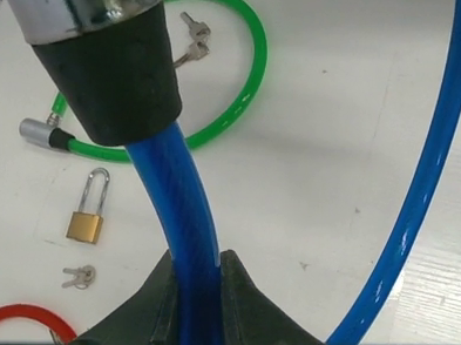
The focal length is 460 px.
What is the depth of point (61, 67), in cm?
8.6
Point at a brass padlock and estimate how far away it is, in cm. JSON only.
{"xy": [85, 227], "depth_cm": 42.4}
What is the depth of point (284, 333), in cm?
8.1
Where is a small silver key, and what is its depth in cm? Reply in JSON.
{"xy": [200, 31], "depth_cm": 44.9}
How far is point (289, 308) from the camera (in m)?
0.362
